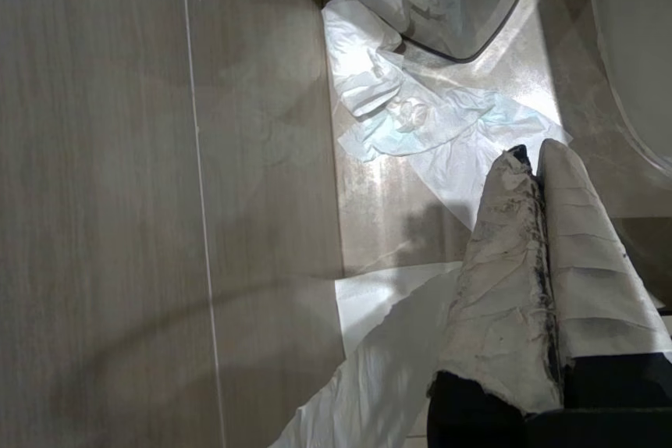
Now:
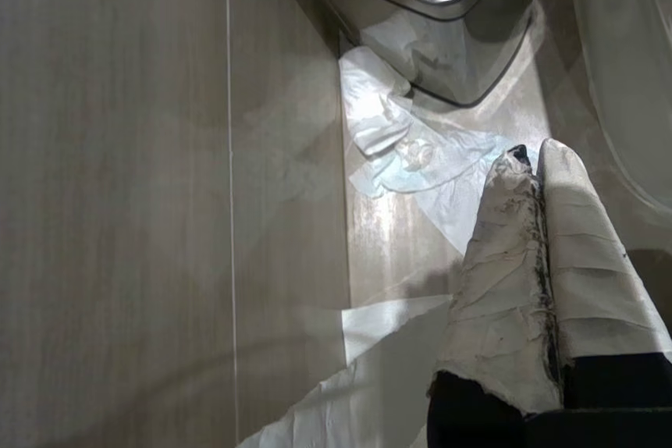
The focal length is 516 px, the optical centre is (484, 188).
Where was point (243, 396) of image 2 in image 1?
[226, 388]
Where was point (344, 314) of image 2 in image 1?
[337, 284]
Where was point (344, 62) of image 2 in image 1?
[327, 13]
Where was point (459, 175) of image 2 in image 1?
[455, 137]
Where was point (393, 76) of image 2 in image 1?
[382, 28]
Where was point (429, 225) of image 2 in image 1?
[425, 190]
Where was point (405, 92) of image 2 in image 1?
[395, 46]
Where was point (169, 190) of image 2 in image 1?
[121, 179]
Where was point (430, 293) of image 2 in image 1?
[427, 260]
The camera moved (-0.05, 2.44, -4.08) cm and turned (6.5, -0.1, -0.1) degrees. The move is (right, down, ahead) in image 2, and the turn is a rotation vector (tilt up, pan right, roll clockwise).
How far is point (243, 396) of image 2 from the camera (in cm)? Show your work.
In image 1: (226, 388)
Lens distortion: small
Corrected for the turn = (226, 388) rotated by (-6.5, 0.1, 0.1) degrees = (213, 458)
Parallax in y = 458 − 396 = 62 px
Pixels from centre = 458 − 188 = 270 px
Depth = (focal length × move down − pixels from centre × move ahead) / parallax = (516 × 2.44 − 270 × (-4.08)) / 62 = (1259.04 − (-1101.6)) / 62 = 2360.64 / 62 = 38.1 cm
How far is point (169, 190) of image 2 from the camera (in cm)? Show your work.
In image 1: (121, 179)
Lens distortion: small
Corrected for the turn = (121, 179) rotated by (-6.5, 0.1, 0.1) degrees = (121, 237)
Parallax in x = 121 − 169 = -48 px
Pixels from centre = 121 − 484 = -363 px
Depth = (focal length × move right − pixels from centre × move ahead) / parallax = (516 × (-0.05) − (-363) × (-4.08)) / (-48) = (-25.8 − 1481.04) / (-48) = -1506.84 / (-48) = 31.4 cm
